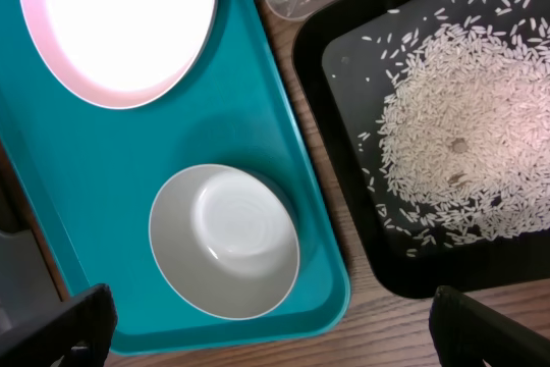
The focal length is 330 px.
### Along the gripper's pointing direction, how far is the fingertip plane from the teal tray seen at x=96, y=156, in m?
0.229 m

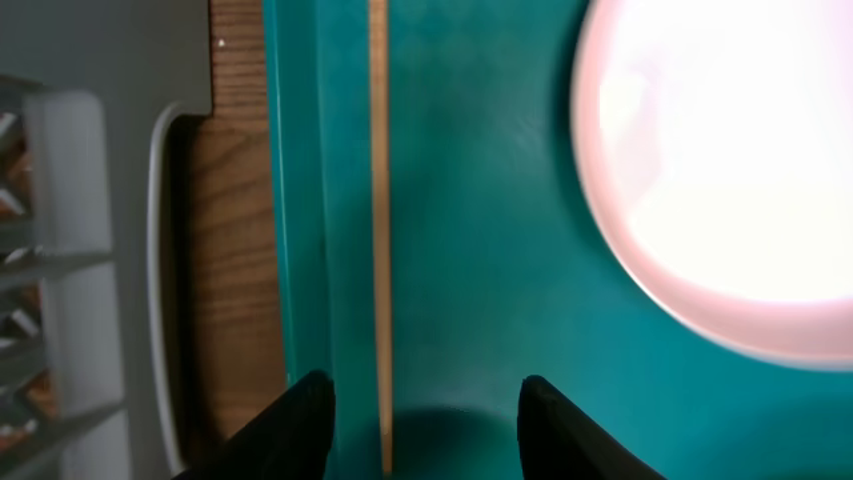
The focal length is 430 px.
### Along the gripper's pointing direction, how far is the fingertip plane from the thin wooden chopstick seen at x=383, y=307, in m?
0.088 m

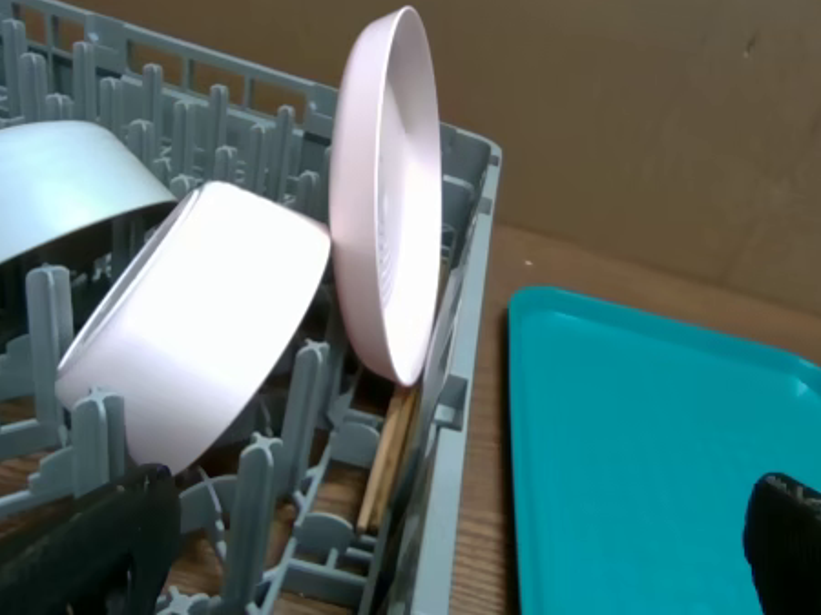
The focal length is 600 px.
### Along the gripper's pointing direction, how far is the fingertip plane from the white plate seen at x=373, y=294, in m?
0.132 m

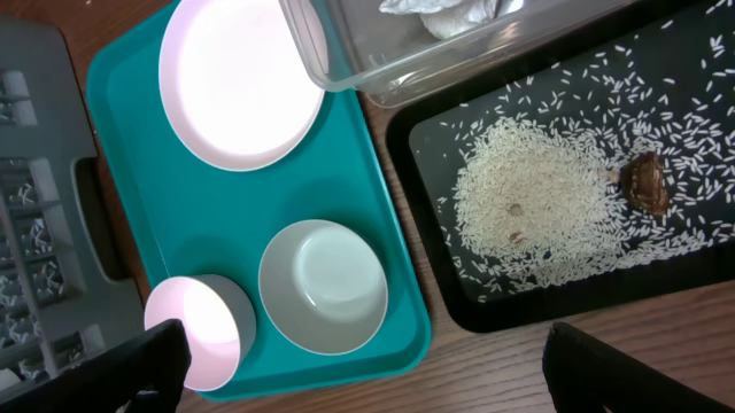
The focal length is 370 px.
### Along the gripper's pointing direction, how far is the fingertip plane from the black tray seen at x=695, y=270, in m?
0.150 m

